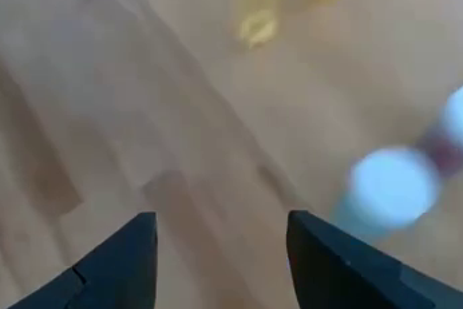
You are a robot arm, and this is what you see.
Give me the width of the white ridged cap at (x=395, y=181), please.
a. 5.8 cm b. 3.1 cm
b. 3.1 cm
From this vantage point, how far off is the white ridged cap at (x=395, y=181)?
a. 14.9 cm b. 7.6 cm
a. 14.9 cm
